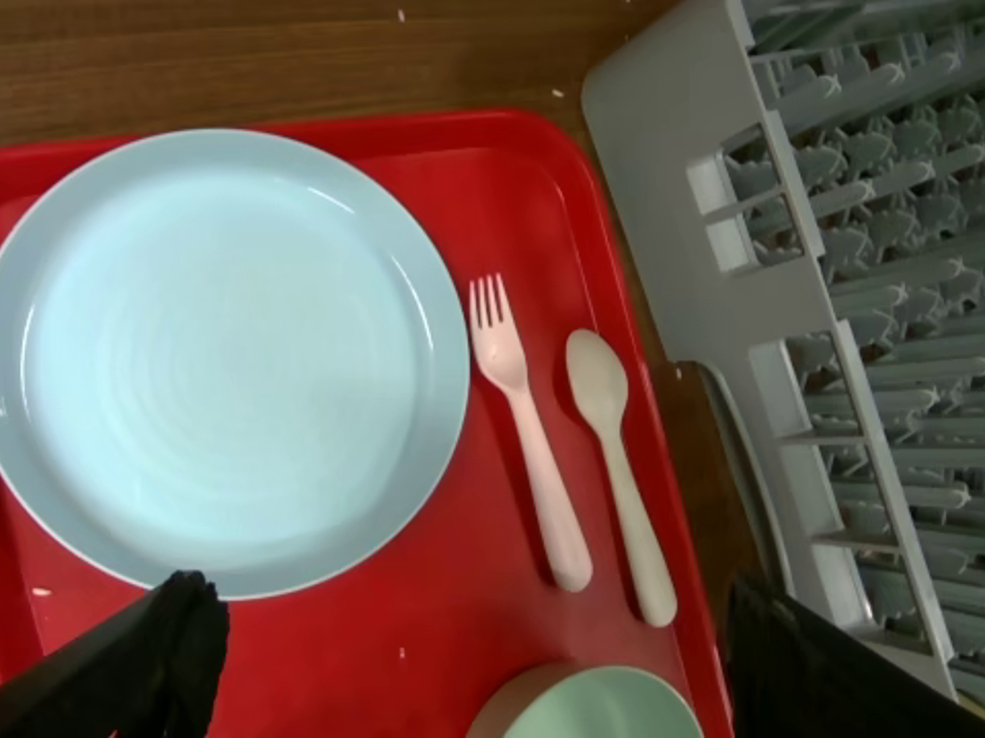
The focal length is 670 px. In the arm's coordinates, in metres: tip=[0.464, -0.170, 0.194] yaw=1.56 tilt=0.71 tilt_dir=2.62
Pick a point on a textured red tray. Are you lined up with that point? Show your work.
Textured red tray: at (374, 654)
Where the gripper would land if lowered vertically: (287, 514)
Offset right in the image ≈ 0.040 m
Offset up in the image ≈ -0.062 m
Image right, in the arm's axes = (cos(yaw), sin(yaw)) = (cos(1.56), sin(1.56)) = (0.011, 1.000)
Image up, in the arm's axes = (-sin(yaw), cos(yaw)) = (-1.000, 0.011)
Move = offset right × image right + offset up × image up = 0.040 × (0.011, 1.000) + (-0.062) × (-1.000, 0.011) = (0.062, 0.039) m
Target = tip + move = (0.464, -0.170) + (0.062, 0.039) = (0.526, -0.131) m
Length of the move = √(0.062² + 0.039²) = 0.073 m
Lined up (within 0.02 m)? 0.073 ≥ 0.02, so no
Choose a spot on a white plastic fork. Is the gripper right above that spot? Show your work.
White plastic fork: at (497, 345)
Where the gripper would land if lowered vertically: (287, 514)
Offset right in the image ≈ 0.094 m
Offset up in the image ≈ 0.078 m
Image right, in the arm's axes = (cos(yaw), sin(yaw)) = (cos(1.56), sin(1.56)) = (0.011, 1.000)
Image up, in the arm's axes = (-sin(yaw), cos(yaw)) = (-1.000, 0.011)
Move = offset right × image right + offset up × image up = 0.094 × (0.011, 1.000) + 0.078 × (-1.000, 0.011) = (-0.077, 0.095) m
Target = tip + move = (0.464, -0.170) + (-0.077, 0.095) = (0.387, -0.075) m
Length of the move = √((-0.077)² + 0.095²) = 0.122 m
Lined up (within 0.02 m)? 0.122 ≥ 0.02, so no
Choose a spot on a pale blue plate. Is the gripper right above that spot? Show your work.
Pale blue plate: at (218, 337)
Where the gripper would land if lowered vertically: (287, 514)
Offset right in the image ≈ -0.031 m
Offset up in the image ≈ 0.072 m
Image right, in the arm's axes = (cos(yaw), sin(yaw)) = (cos(1.56), sin(1.56)) = (0.011, 1.000)
Image up, in the arm's axes = (-sin(yaw), cos(yaw)) = (-1.000, 0.011)
Move = offset right × image right + offset up × image up = -0.031 × (0.011, 1.000) + 0.072 × (-1.000, 0.011) = (-0.072, -0.030) m
Target = tip + move = (0.464, -0.170) + (-0.072, -0.030) = (0.392, -0.200) m
Length of the move = √((-0.072)² + (-0.030)²) = 0.078 m
Lined up (within 0.02 m)? 0.078 ≥ 0.02, so no
